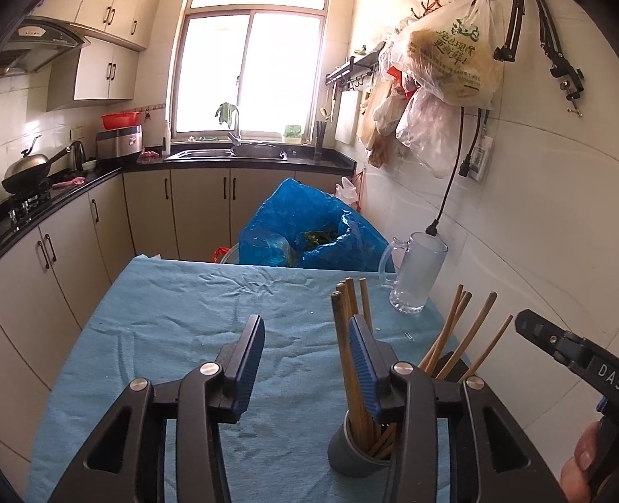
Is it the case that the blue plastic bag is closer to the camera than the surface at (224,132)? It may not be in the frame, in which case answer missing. yep
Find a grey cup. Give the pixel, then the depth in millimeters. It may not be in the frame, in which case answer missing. (351,456), 163 millimeters
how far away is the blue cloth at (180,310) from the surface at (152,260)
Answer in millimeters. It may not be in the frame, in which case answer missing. 194 millimeters
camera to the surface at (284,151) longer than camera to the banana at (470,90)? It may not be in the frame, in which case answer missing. missing
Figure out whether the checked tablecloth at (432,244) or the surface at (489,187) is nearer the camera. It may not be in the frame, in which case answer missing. missing
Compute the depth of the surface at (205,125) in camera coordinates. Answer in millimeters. 1686 millimeters
